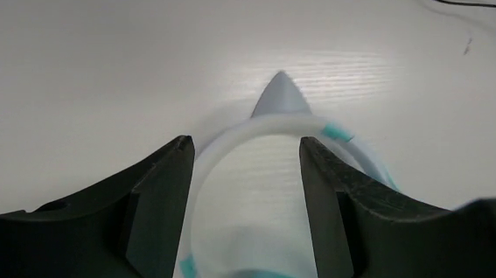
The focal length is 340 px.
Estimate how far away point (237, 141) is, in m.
0.29
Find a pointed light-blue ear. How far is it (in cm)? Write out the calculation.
Pixel: (282, 96)
Edge pixels: (279, 72), (281, 113)
Span in pixels = √((281 - 279)² + (113 - 72)²) = 41 px
Real span ≈ 3.6 cm
Distance from the camera = focal length × real span / span in pixels = 340 × 3.6 / 41 = 29.9 cm
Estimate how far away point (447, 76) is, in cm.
32.9
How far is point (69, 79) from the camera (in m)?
0.27
